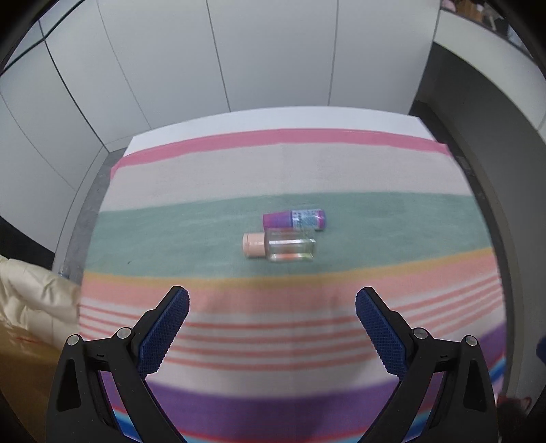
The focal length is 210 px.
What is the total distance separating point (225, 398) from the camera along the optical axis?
13.3cm

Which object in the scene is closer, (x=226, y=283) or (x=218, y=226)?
(x=226, y=283)

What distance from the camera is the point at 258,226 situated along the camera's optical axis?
201 mm

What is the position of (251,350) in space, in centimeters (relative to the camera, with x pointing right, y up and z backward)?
(-1.7, -9.9, -15.2)

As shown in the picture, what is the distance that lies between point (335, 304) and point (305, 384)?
7.4 centimetres

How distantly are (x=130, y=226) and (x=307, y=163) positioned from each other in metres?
0.224

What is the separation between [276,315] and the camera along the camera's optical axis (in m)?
0.165

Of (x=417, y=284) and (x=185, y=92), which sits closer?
(x=417, y=284)

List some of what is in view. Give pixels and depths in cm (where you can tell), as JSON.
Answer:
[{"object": "striped cloth", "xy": [204, 177], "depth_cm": 23.4}, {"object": "purple bottle", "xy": [294, 219], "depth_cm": 18.3}, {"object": "clear bottle", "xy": [280, 246]}]

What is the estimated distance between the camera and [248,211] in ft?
0.687

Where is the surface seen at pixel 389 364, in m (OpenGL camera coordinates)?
(0.049, -0.056, -0.064)

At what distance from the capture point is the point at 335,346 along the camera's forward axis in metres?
0.149

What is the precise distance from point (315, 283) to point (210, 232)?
11.1cm

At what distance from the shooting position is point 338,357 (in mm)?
145

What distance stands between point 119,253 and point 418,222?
34.1 cm

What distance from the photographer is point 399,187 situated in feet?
0.704

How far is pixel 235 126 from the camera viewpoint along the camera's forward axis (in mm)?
275

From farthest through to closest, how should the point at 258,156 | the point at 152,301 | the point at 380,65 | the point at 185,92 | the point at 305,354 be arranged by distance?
the point at 185,92 → the point at 380,65 → the point at 258,156 → the point at 152,301 → the point at 305,354
